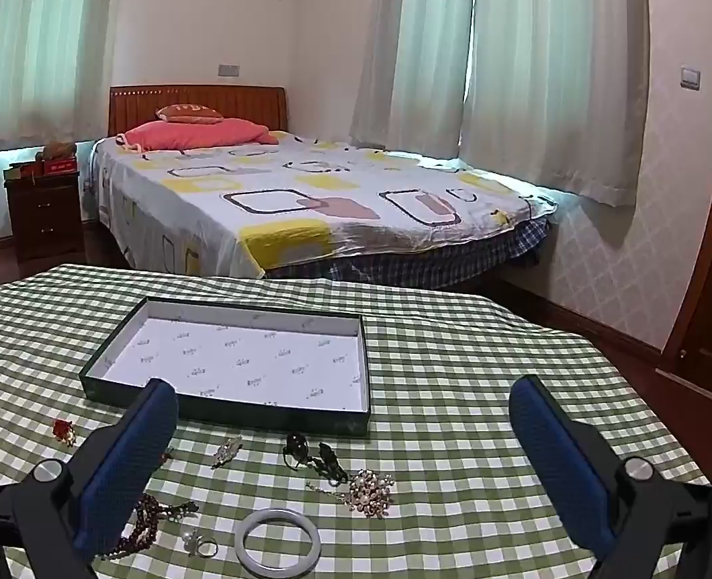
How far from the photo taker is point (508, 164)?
1719mm

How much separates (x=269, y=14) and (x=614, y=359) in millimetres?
3199

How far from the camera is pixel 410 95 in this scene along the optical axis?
6.602 ft

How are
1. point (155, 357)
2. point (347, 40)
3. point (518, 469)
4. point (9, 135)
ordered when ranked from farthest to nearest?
point (347, 40), point (9, 135), point (155, 357), point (518, 469)

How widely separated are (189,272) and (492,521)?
889 millimetres

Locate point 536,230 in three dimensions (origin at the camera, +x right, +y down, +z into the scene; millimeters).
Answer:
(726, -231, 1532)

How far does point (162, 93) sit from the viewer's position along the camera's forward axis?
229.6 centimetres

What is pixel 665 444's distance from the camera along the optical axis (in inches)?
15.65

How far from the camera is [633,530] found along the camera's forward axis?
0.05m

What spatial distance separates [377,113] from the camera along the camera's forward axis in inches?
87.67

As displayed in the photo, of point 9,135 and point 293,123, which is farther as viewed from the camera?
point 293,123

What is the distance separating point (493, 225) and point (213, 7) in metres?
2.51

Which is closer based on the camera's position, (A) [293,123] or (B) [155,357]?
(B) [155,357]

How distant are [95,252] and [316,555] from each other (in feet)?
7.63

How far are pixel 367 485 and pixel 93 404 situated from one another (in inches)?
12.57

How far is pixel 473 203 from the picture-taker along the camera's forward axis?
1.45m

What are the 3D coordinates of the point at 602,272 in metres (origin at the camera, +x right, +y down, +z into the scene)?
(1.087, -0.063, 1.583)

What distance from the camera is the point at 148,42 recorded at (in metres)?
2.13

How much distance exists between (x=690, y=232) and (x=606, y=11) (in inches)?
37.86

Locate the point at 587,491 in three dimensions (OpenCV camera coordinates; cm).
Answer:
(5.0, 4.4, 7.1)

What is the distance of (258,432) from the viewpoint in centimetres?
40.5

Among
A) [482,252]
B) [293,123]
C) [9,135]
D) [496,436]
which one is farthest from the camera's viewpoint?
[293,123]

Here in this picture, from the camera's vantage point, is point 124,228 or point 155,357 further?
point 124,228
